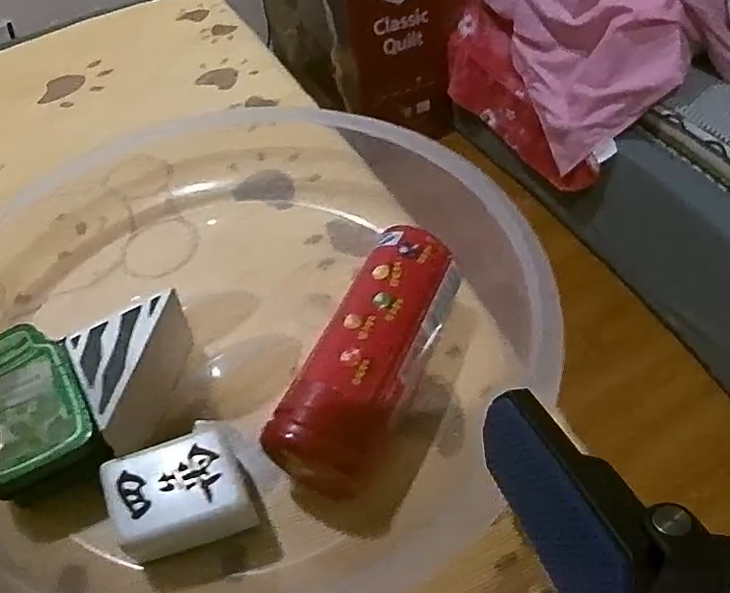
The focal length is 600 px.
What's the distance from my viewpoint to the spot at pixel (x=210, y=197), in inches? Answer: 10.7 in.
Estimate, in the real 3D scene, the distance from the spot at pixel (x=596, y=13) to the spot at pixel (x=210, y=197). (in inches) Answer: 37.3 in.
What's the distance from my viewpoint to the spot at pixel (x=125, y=141), in inches? Answer: 10.0 in.
